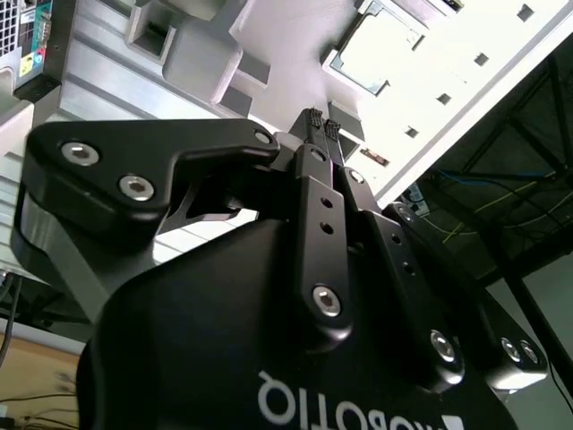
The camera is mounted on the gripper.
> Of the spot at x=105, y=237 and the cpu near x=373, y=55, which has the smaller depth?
spot at x=105, y=237
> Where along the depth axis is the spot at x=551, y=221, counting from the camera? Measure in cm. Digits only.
140.2
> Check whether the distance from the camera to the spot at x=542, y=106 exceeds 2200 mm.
No
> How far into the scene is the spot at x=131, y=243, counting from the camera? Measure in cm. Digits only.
7.4
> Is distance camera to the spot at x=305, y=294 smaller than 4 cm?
No
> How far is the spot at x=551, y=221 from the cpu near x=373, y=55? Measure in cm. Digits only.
151.4
